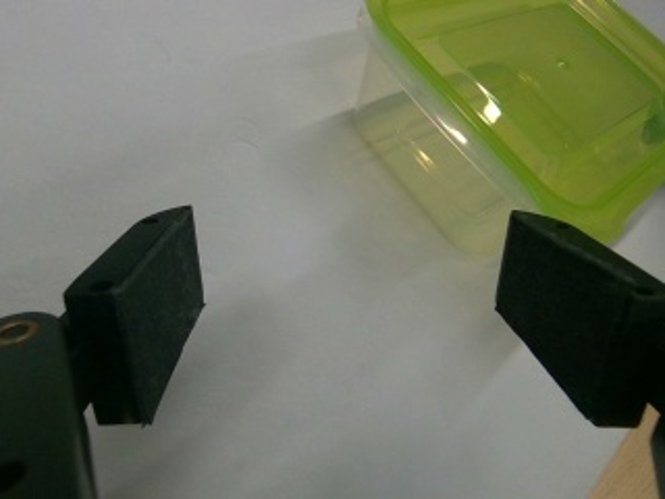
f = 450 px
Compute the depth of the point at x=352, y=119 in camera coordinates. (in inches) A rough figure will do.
Depth: 8 inches.
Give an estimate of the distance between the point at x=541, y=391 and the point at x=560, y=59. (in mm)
The distance is about 133 millimeters.
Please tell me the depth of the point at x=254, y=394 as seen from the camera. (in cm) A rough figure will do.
Close to 12 centimeters.
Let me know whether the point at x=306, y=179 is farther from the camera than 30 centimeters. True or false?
False
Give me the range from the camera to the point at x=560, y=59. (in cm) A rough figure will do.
I'd estimate 19 centimeters.
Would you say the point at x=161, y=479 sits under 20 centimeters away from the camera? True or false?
True
